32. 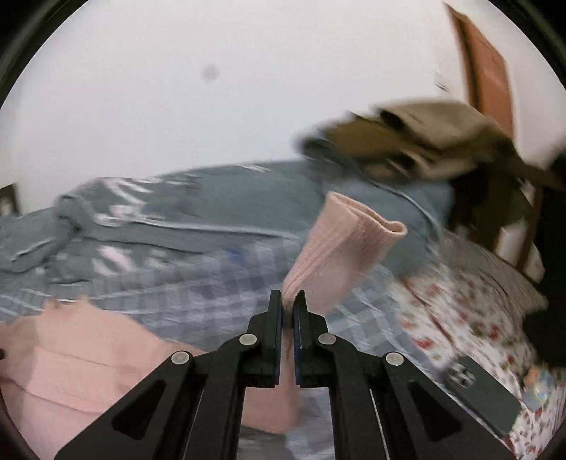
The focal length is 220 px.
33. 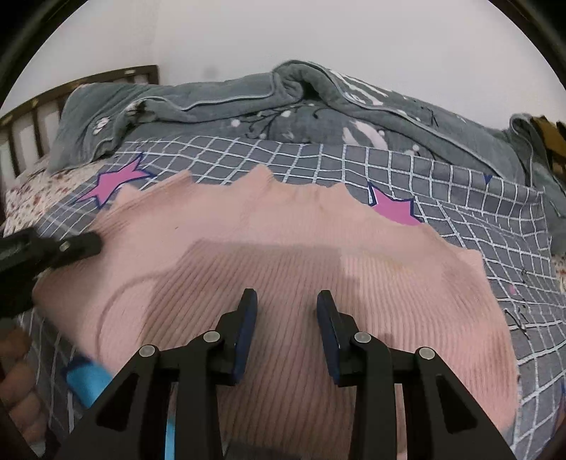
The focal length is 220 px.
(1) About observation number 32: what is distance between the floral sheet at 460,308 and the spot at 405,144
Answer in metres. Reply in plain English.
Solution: From the floral sheet at 460,308 to the spot at 405,144 it is 0.321 meters.
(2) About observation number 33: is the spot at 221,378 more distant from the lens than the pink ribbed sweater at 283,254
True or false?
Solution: False
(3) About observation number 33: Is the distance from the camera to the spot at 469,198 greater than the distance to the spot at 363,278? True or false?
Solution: True
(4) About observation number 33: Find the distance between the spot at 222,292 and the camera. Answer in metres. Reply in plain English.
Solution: The picture puts the spot at 222,292 at a depth of 0.125 meters.
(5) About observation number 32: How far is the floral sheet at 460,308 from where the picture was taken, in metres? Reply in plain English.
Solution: The distance between the lens and the floral sheet at 460,308 is 0.297 meters.
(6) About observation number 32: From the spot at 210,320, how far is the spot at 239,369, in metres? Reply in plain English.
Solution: Going straight from the spot at 210,320 to the spot at 239,369 covers 0.261 meters.
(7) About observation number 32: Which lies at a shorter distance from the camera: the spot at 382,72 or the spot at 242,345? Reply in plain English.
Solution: Of the spot at 382,72 and the spot at 242,345, the camera is closer to the spot at 242,345.
